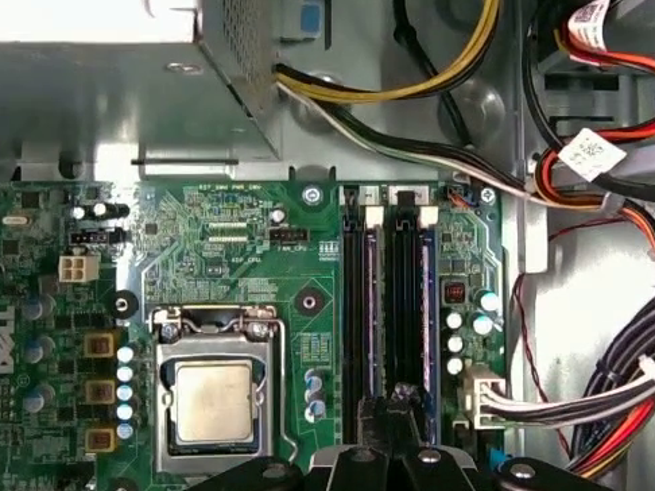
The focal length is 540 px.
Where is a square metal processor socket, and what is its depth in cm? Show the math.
Pixel: (214, 408)
Edges: (211, 362), (215, 443)
Size in pixels = √((215 − 211)² + (443 − 362)²) = 81 px
Physical size ≈ 3.2 cm
Depth = focal length × physical size ÷ size in pixels = 540 × 3.2 ÷ 81 = 21.3 cm
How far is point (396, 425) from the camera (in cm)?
13.0
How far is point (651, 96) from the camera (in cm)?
23.3
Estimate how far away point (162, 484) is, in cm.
21.2
